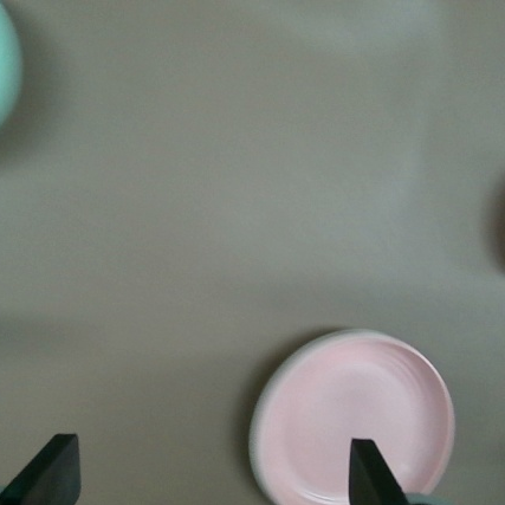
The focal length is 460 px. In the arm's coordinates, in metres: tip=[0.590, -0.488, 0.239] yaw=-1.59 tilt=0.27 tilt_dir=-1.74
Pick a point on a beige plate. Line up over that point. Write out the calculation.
Beige plate: at (264, 416)
Going straight down, the gripper lands at: (156, 327)
Gap right in the picture ≈ 0.090 m
Gap up in the picture ≈ -0.084 m
Picture right, in the arm's axes = (cos(yaw), sin(yaw)) = (cos(-1.59), sin(-1.59)) = (-0.019, -1.000)
Picture up, in the arm's axes = (-sin(yaw), cos(yaw)) = (1.000, -0.019)
Move = gap right × picture right + gap up × picture up = 0.090 × (-0.019, -1.000) + (-0.084) × (1.000, -0.019) = (-0.086, -0.088) m
Goal = tip + move = (0.590, -0.488) + (-0.086, -0.088) = (0.504, -0.576) m
Distance to move = √((-0.086)² + (-0.088)²) = 0.123 m
Lined up to begin with (within 0.02 m)? 0.123 ≥ 0.02, so no
